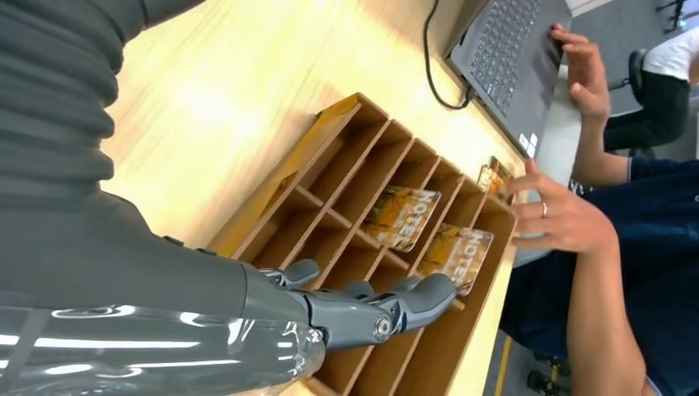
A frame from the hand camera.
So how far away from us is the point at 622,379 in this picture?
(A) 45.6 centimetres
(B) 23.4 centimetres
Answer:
(A)
